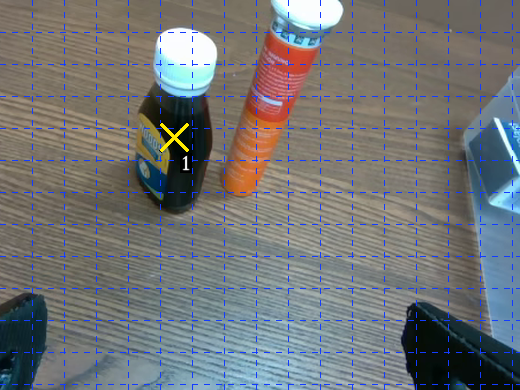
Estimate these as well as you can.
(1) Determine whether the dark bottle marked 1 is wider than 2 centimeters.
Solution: yes
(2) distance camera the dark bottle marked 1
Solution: 20.1 centimeters
